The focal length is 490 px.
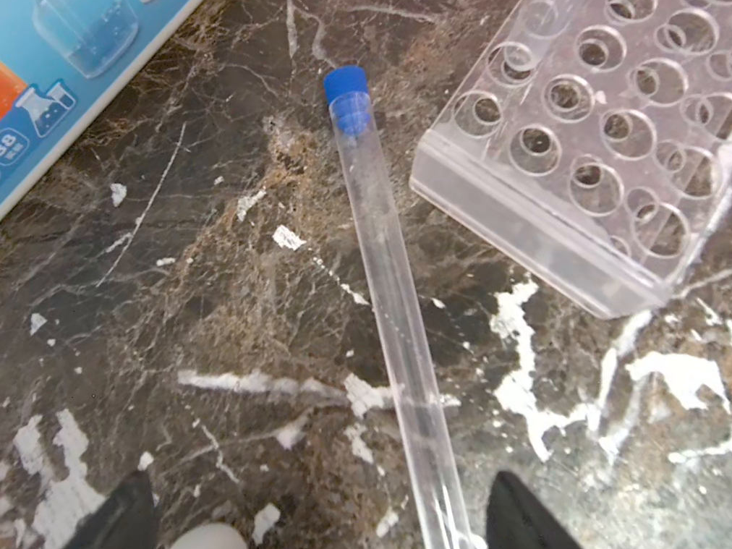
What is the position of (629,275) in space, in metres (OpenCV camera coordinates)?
(0.068, -0.001, 0.135)

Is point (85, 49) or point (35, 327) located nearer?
point (85, 49)

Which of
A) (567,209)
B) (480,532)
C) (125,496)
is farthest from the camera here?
(480,532)

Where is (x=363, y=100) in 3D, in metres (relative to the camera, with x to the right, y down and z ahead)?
(-0.002, -0.058, 0.168)

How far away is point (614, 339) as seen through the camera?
6.61 inches

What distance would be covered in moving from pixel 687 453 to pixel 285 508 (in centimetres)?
12.3

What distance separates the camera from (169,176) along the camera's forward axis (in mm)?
177

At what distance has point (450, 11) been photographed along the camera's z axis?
0.612ft

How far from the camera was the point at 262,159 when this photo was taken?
17.8 centimetres

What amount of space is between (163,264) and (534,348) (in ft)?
0.43

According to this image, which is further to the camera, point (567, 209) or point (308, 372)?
point (308, 372)

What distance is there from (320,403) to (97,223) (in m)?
0.10

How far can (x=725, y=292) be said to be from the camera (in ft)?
0.56

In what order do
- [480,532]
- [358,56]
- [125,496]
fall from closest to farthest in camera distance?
[125,496], [480,532], [358,56]

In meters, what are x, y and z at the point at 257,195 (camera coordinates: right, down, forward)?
(-0.041, -0.028, 0.175)

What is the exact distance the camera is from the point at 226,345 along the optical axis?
0.17 metres

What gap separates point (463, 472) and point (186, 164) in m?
0.14

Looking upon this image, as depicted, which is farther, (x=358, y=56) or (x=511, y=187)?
(x=358, y=56)

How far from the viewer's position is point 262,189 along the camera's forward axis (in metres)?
0.18

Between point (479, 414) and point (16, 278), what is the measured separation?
0.17 meters

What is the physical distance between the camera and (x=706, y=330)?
6.63 inches

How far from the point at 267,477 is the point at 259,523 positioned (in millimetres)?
13

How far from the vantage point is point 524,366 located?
167 mm
